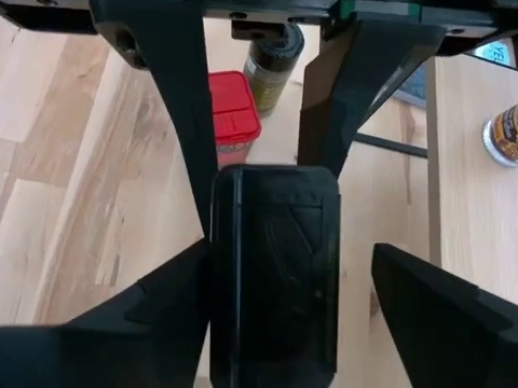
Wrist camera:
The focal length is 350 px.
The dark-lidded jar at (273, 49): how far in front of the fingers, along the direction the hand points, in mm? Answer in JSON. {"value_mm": 221}
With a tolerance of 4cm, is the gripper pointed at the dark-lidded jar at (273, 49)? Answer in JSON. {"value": false}
